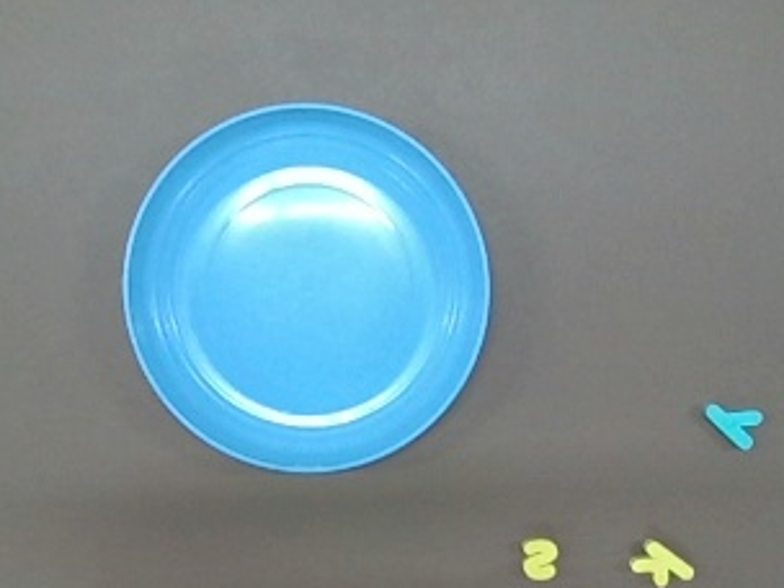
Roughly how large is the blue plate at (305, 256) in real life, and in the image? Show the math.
True span ~ 19.7 cm
Opposite edges: (306, 104), (306, 470)
Span in pixels = 470 - 104 = 366 px
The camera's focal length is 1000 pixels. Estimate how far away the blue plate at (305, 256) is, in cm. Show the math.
Distance = focal length * true span / span in pixels = 1000 * 19.7 / 366 = 53.8 cm
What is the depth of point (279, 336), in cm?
56.0
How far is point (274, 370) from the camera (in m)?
0.56
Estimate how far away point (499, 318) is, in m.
0.56
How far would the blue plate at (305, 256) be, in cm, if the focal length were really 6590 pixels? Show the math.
Distance = focal length * true span / span in pixels = 6590 * 19.7 / 366 = 354.7 cm
